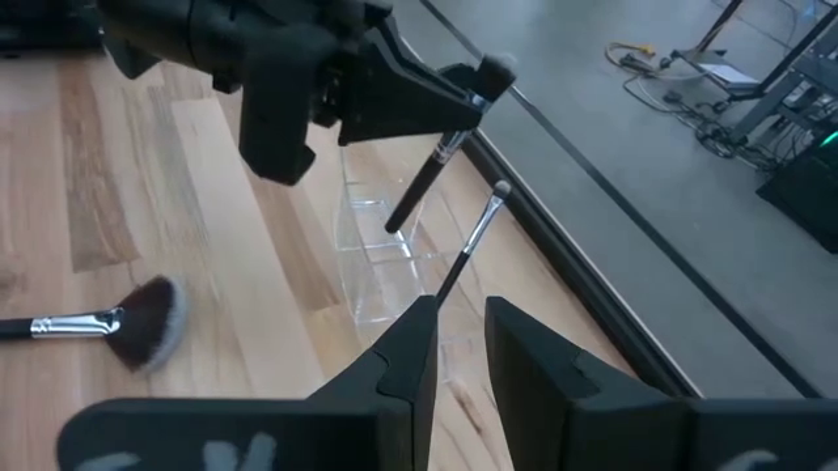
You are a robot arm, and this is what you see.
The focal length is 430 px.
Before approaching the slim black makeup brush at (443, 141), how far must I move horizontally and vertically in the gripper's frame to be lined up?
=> Right: 0.002 metres, up: 0.024 metres
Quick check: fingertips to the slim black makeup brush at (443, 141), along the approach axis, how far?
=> Around 0.141 metres
